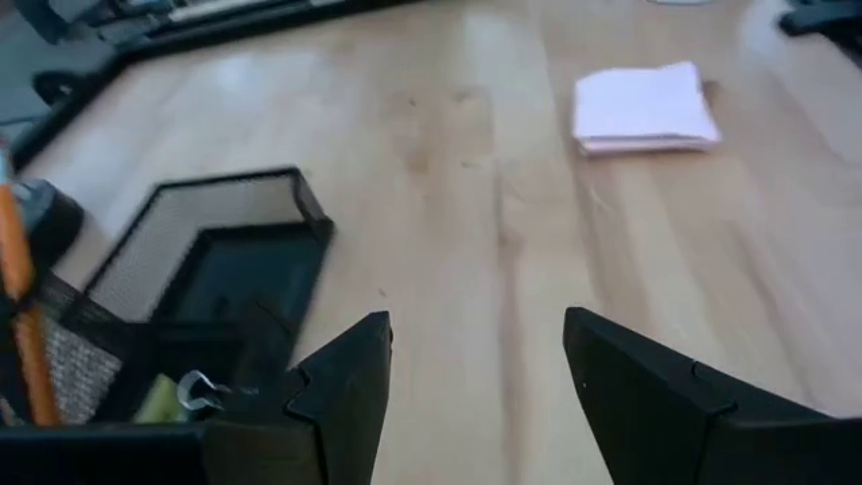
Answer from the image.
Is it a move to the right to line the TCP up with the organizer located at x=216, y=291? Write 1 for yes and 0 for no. 0
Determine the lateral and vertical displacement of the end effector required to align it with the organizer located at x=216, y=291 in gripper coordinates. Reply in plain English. The in-plane displacement from the gripper axis to the organizer located at x=216, y=291 amounts to 5.8 inches left and 2.5 inches down.
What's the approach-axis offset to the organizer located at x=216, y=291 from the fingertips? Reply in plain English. Along the gripper's pointing direction, the organizer located at x=216, y=291 lies ahead of the fingertips by 5.8 inches.
